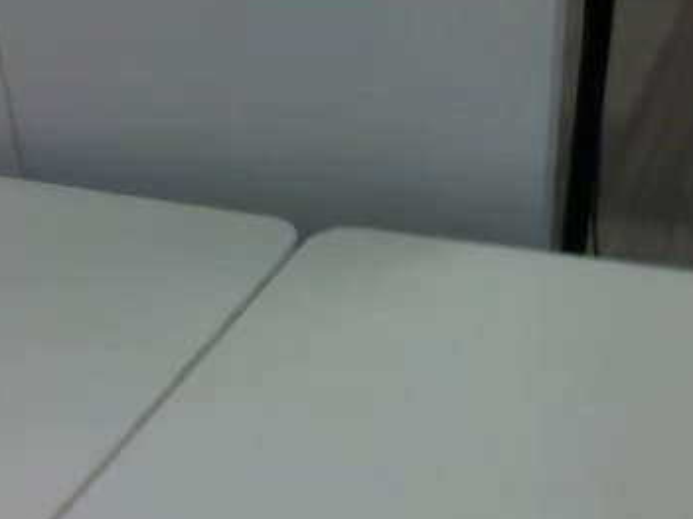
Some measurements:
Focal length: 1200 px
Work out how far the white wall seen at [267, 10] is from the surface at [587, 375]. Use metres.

around 0.289m

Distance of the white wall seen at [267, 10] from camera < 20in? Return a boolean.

false

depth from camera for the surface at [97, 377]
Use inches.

around 24.7in

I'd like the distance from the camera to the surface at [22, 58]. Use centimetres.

around 80.2cm

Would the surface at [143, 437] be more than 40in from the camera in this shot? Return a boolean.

false

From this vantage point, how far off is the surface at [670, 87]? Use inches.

around 89.6in

